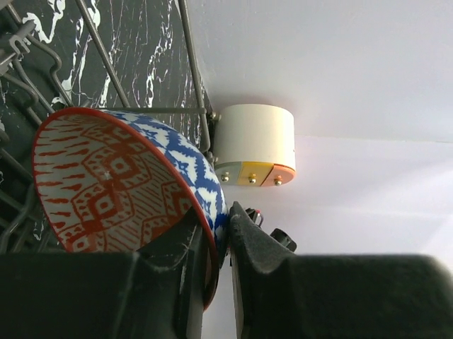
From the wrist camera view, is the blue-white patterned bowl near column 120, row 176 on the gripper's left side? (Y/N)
Y
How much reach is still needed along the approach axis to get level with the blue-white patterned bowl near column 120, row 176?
2.3 cm from the fingertips.
